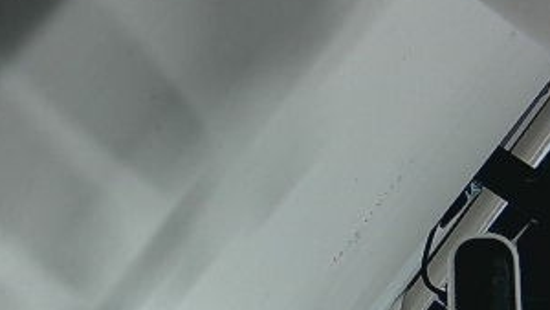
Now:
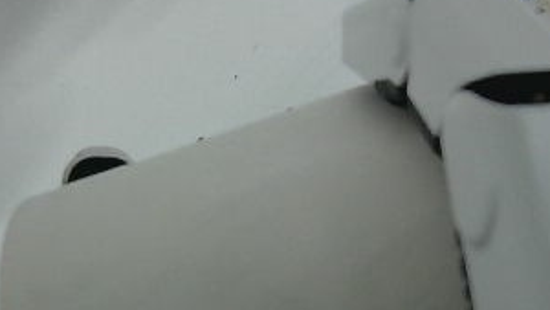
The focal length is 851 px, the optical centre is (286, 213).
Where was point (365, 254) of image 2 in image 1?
out of view
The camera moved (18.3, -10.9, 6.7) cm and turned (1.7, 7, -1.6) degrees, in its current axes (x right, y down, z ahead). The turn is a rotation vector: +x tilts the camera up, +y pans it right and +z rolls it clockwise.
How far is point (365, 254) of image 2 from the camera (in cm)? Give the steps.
Match in image 1: out of view, so can't triangulate
Depth by eye ≈ 10.9 cm
